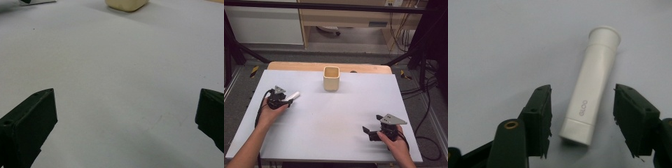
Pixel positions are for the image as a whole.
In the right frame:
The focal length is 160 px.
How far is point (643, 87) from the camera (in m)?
0.129
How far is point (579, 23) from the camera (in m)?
0.169
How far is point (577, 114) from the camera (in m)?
0.100
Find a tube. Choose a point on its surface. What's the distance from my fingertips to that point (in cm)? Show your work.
Where the fingertips would meet: at (580, 98), depth ≈ 11.4 cm
Tube: at (592, 84), depth ≈ 10.9 cm
Forward = object depth − fingertip depth = 10.9 − 11.4 = -0.5 cm
Right of the fingertips ≈ 0.8 cm
Down from the fingertips ≈ -1.0 cm
Distance = √(forward² + right² + down²) = √((-0.5)² + 0.8² + (-1.0)²) = 1.4 cm
